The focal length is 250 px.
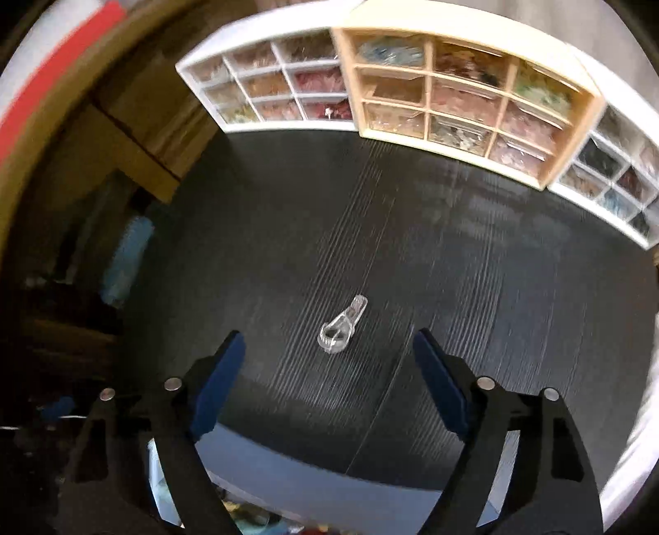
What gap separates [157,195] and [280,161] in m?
0.28

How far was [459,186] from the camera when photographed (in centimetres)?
18.1

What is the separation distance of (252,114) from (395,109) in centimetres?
16.1

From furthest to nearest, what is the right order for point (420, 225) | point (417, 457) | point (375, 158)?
1. point (375, 158)
2. point (420, 225)
3. point (417, 457)

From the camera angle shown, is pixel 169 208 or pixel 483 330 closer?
pixel 483 330

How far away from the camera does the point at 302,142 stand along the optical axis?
234mm

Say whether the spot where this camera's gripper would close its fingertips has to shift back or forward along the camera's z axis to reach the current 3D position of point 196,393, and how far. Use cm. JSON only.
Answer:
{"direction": "back", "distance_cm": 6.2}

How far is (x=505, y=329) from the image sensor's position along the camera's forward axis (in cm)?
14.0

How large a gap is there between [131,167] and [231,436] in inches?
15.49

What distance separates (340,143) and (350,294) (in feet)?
0.48

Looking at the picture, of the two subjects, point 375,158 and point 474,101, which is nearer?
point 474,101

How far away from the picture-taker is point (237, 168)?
0.802 feet

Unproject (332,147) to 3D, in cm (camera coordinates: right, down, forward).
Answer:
(0.2, -11.3, 22.2)

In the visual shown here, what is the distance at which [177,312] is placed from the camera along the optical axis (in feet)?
0.67

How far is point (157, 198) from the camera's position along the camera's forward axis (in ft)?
1.18

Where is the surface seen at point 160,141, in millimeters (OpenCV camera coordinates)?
(-279, -204, 311)

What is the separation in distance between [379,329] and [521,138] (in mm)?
183

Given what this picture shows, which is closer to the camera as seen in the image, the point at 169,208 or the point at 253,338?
the point at 253,338

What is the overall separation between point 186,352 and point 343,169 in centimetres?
21.3

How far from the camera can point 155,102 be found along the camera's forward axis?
10.43 inches

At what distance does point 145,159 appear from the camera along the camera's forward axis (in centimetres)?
30.2

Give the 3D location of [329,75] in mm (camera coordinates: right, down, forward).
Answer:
(0, -160, 169)

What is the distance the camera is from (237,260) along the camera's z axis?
205 millimetres

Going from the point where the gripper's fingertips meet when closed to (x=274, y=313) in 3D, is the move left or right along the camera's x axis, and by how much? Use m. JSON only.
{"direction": "left", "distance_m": 0.042}

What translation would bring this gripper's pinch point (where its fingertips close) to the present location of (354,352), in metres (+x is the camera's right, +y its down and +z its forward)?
(0.015, 0.021, 0.031)

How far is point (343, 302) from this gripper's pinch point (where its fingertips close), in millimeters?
46

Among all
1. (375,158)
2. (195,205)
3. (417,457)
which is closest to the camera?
(417,457)
